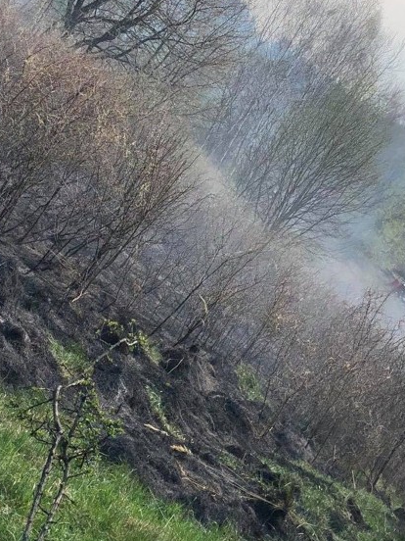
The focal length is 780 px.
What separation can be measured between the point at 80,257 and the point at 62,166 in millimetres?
1678

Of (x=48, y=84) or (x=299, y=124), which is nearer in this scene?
(x=48, y=84)

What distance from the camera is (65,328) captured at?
8206mm

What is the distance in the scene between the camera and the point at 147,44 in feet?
60.7

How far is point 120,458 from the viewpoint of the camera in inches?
261

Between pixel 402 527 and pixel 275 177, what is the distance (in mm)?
18959

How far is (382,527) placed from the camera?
1134cm

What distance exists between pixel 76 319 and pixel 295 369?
20.2 ft

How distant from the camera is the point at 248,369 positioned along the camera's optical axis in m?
13.6

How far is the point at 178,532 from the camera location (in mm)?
5691

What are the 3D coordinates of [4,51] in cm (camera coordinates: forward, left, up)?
(1355, 346, 383)

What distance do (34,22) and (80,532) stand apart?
14.3m

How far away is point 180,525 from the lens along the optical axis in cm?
594

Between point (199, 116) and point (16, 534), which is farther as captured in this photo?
point (199, 116)

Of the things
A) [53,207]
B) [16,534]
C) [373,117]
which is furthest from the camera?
[373,117]

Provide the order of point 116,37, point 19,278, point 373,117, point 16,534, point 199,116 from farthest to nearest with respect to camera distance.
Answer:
1. point 373,117
2. point 199,116
3. point 116,37
4. point 19,278
5. point 16,534

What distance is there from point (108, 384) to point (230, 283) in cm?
460

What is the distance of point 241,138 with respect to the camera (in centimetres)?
3447

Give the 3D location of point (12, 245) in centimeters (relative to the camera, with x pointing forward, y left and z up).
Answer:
(926, 225, 30)

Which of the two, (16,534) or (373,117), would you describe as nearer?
(16,534)

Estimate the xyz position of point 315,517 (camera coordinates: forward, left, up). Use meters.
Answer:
(9.23, -1.32, -2.87)

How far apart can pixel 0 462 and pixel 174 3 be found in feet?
50.4

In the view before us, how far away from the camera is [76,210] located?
9.86 meters
